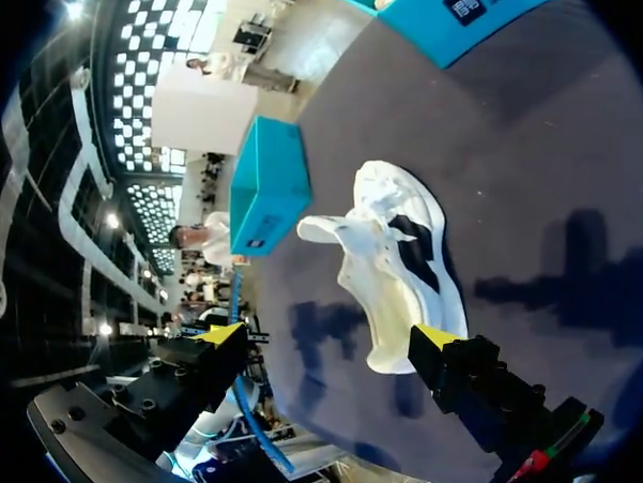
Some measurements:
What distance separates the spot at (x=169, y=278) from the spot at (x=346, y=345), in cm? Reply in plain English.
My estimate is 793.2 cm.
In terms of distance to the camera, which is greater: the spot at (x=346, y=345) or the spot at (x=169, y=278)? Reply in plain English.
I think the spot at (x=169, y=278).
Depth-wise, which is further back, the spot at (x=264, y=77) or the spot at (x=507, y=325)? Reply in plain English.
My answer is the spot at (x=264, y=77).
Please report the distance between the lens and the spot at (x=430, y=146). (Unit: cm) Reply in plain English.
It's roughly 27.1 cm from the lens.
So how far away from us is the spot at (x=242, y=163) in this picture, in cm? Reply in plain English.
Its depth is about 74.1 cm.
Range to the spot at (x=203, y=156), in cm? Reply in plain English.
624.3 cm.
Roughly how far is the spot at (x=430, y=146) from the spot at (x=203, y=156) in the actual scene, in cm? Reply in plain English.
764.6 cm
